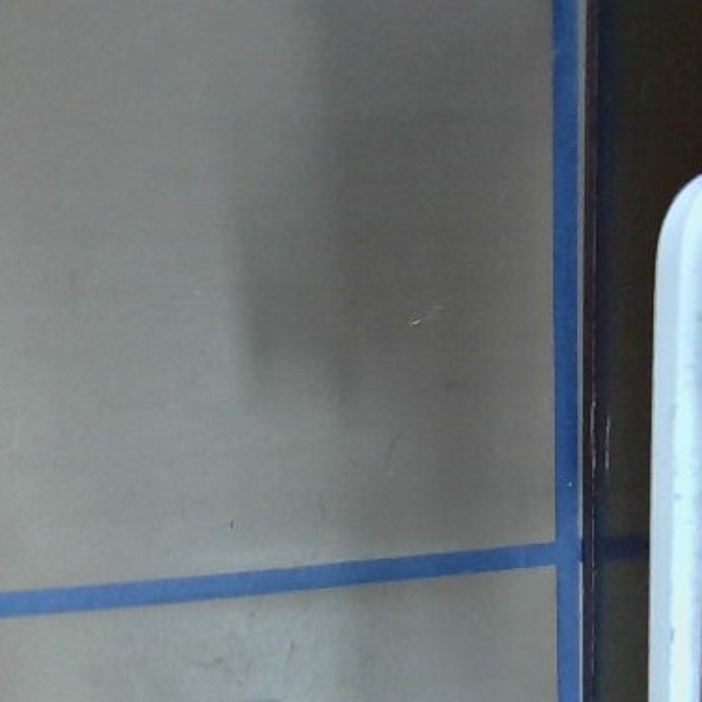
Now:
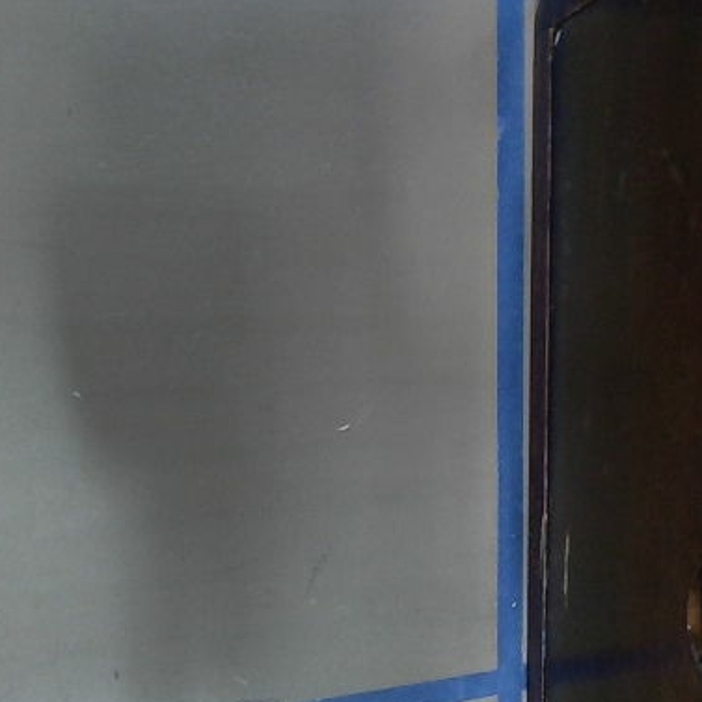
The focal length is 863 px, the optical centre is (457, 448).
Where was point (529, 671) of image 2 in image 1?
[584, 544]
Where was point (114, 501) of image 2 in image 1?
[228, 382]
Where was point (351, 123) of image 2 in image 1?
[417, 55]
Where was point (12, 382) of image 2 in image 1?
[147, 284]
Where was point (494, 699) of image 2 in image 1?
[552, 567]
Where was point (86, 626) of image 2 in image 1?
[208, 483]
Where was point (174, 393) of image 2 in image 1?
[273, 293]
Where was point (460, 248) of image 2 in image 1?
[517, 162]
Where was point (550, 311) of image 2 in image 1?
[596, 216]
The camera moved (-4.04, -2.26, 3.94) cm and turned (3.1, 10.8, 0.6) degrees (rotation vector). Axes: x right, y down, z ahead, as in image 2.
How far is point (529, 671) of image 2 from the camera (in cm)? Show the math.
In image 1: (584, 544)
Lens distortion: small
Without the rotation = (584, 544) rotated by (-3.1, -10.8, -0.6) degrees = (422, 590)
Parallax in x = 422 - 529 = -107 px
Pixels from centre = 422 - 457 = -35 px
Depth = (focal length * move right - pixels from centre * move ahead) / parallax = (863 * (-4.04) - (-35) * 3.94) / (-107) = (-3486.52 - (-137.9)) / (-107) = -3348.62 / (-107) = 31.3 cm
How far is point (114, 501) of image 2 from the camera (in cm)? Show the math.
In image 1: (228, 382)
Lens distortion: small
Without the rotation = (228, 382) rotated by (-3.1, -10.8, -0.6) degrees = (43, 429)
Parallax in y = 429 - 501 = -72 px
Pixels from centre = 429 - 448 = -19 px
Depth = (focal length * move down - pixels from centre * move ahead) / parallax = (863 * (-2.26) - (-19) * 3.94) / (-72) = (-1950.38 - (-74.86)) / (-72) = -1875.52 / (-72) = 26.0 cm
